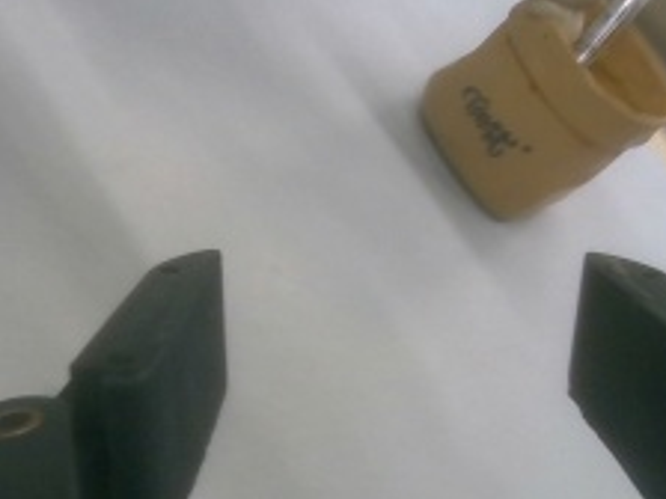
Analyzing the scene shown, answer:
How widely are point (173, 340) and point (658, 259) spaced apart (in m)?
0.340

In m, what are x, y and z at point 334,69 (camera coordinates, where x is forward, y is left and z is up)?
(0.291, -0.001, 0.081)

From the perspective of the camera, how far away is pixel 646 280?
0.090 m

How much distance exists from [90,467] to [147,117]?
0.572 feet

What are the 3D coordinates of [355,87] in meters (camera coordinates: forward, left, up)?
(0.293, -0.010, 0.073)

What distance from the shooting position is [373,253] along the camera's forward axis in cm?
24.4

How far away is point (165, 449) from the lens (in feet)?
0.231

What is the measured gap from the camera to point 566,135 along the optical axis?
0.823 ft

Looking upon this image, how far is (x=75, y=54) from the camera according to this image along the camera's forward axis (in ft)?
0.729

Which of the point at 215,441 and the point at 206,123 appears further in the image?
the point at 206,123

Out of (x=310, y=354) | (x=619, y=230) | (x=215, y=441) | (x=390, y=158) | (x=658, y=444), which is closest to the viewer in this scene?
(x=658, y=444)

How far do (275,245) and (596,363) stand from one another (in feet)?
0.467

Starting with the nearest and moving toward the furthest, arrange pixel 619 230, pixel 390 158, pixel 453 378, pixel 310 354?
pixel 310 354, pixel 453 378, pixel 390 158, pixel 619 230

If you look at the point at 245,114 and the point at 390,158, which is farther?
the point at 390,158

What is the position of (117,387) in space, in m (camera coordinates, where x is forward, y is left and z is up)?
(0.066, 0.022, -0.014)

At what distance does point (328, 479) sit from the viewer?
188 millimetres

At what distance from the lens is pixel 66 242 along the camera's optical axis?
185mm

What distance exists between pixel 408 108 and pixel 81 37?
5.77 inches

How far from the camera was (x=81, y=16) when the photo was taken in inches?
9.16

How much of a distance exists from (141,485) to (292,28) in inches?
10.10

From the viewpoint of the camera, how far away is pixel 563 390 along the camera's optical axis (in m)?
0.259

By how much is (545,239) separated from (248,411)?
0.182m

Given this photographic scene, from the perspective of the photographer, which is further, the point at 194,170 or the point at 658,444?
the point at 194,170
